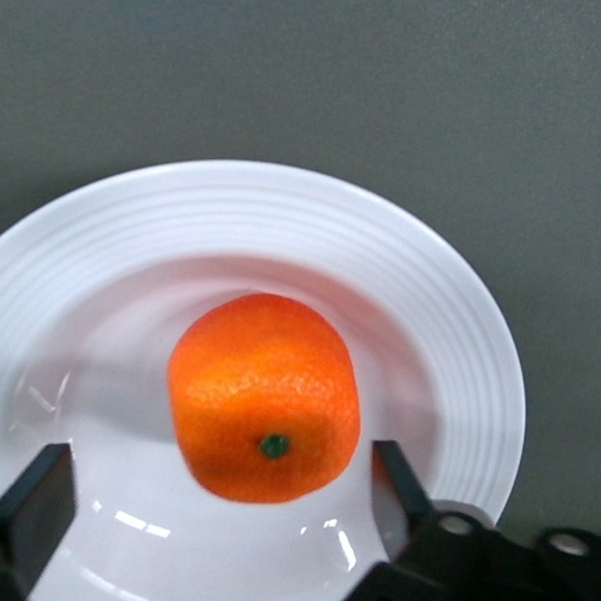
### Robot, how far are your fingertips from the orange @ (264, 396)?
3.1 centimeters.

